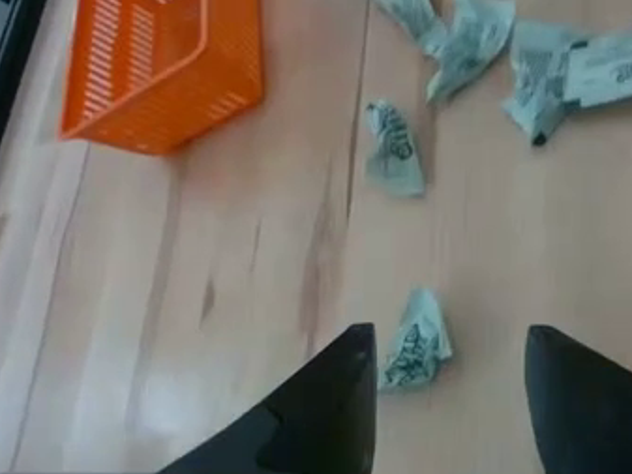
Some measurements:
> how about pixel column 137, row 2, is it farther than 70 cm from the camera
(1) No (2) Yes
(1) No
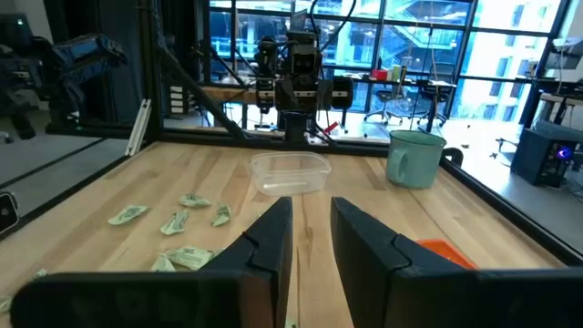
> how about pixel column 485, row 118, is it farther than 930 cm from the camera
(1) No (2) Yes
(1) No
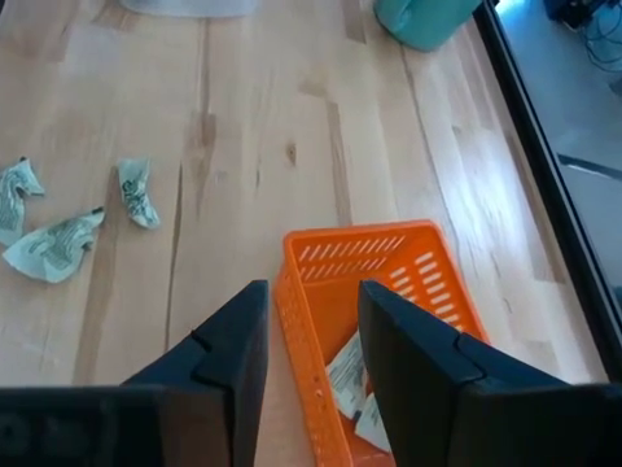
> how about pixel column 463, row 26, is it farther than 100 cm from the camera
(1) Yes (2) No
(2) No
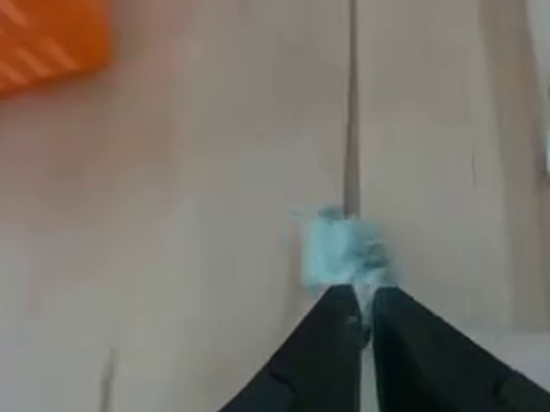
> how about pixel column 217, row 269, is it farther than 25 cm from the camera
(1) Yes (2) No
(2) No
